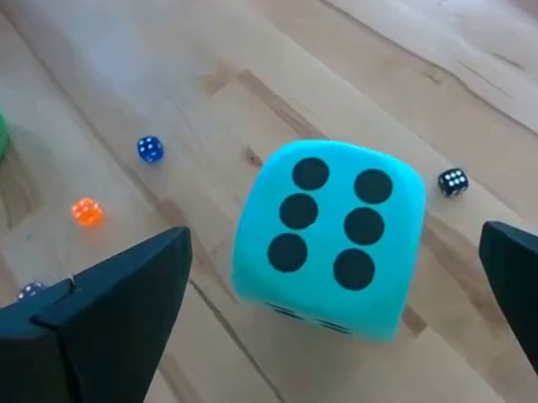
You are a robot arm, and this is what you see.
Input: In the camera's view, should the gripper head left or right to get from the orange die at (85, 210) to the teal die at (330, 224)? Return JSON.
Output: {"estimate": "right"}
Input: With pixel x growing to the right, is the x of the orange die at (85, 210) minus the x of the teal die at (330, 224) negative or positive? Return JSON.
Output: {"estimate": "negative"}
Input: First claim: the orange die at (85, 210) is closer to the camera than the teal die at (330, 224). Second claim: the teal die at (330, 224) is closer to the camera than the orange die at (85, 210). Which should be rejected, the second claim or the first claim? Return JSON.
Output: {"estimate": "the first claim"}
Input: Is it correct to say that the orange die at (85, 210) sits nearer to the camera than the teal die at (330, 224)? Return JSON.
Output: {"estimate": "no"}
